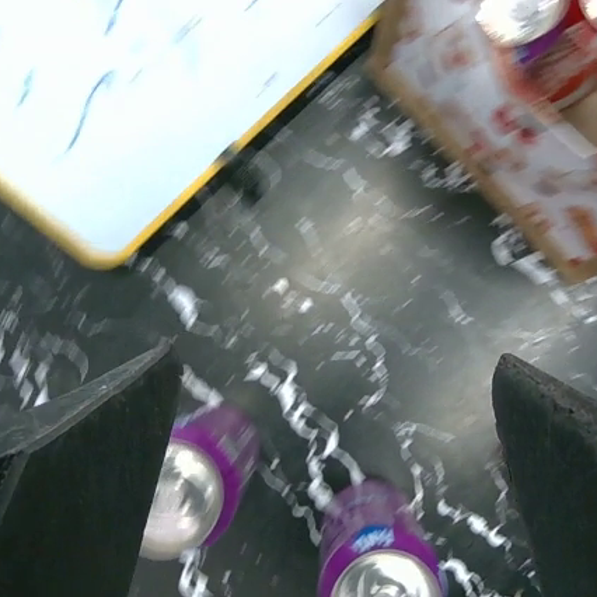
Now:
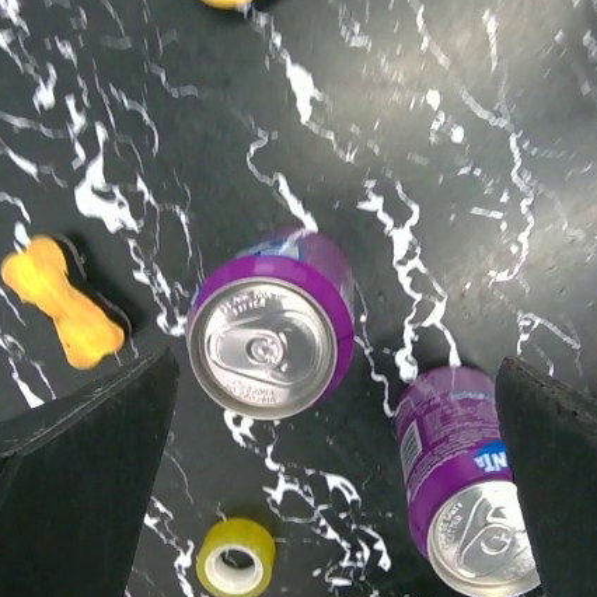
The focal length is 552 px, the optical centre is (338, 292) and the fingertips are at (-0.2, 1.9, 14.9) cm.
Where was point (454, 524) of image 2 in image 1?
out of view
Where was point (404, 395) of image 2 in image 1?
[323, 522]
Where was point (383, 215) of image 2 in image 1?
[268, 377]
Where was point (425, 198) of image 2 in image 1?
[297, 355]
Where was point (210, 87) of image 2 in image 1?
[119, 318]
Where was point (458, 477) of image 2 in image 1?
[344, 558]
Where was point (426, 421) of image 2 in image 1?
[331, 529]
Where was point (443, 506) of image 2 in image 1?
[336, 584]
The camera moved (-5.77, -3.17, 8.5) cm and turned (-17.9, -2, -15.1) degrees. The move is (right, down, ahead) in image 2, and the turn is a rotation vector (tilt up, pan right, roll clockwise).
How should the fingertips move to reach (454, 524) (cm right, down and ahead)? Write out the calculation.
Same point in image 1: out of view, so can't triangulate
Estimated depth: about 21.4 cm
Right of the camera = (x - centre x) * depth / focal length = (454 - 338) * 21.4 / 552 = 4.5 cm
Down from the camera = (y - centre y) * depth / focal length = (524 - 292) * 21.4 / 552 = 9.0 cm
Offset = (right, down, depth) - fingertips = (4.5, 9.0, 21.4) - (-0.2, 1.9, 14.9) = (4.7, 7.1, 6.5) cm
Between the fingers? no
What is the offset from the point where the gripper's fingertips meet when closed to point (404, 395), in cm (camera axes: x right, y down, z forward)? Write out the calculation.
Same point in image 1: (323, 522)
Lens distortion: small
With the camera's turn undone = (323, 522) rotated by (17.9, 2, 15.1) degrees = (309, 331)
Parallax in x = 309 - 404 = -95 px
Pixels from centre = 309 - 338 = -29 px
Depth = (focal length * move right - pixels from centre * move ahead) / parallax = (552 * (-5.77) - (-29) * 8.5) / (-95) = (-3185.04 - (-246.5)) / (-95) = -2938.54 / (-95) = 30.9 cm
Right of the camera = (x - centre x) * depth / focal length = (404 - 338) * 30.9 / 552 = 3.7 cm
Down from the camera = (y - centre y) * depth / focal length = (395 - 292) * 30.9 / 552 = 5.8 cm
Offset = (right, down, depth) - fingertips = (3.7, 5.8, 30.9) - (-0.2, 1.9, 14.9) = (3.9, 3.9, 16.0) cm
Between the fingers? no
